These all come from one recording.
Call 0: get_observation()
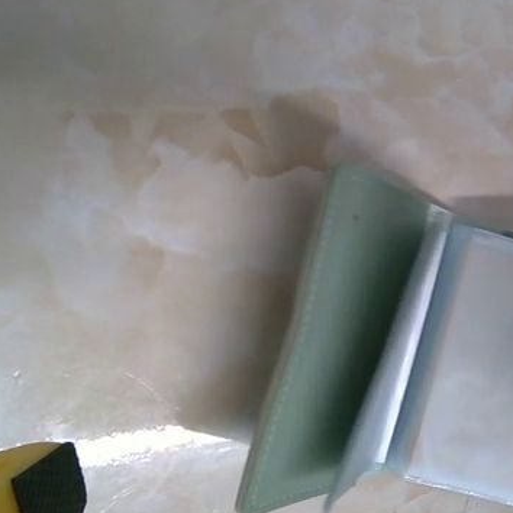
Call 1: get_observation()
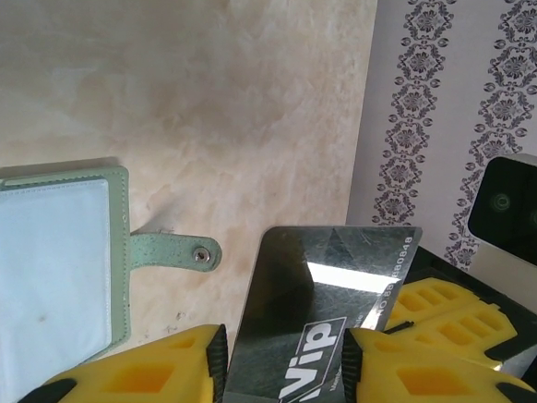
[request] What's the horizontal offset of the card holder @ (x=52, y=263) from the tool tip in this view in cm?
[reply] Relative to the jaws, the side-to-side position of the card holder @ (x=52, y=263) is 10.4 cm to the left.
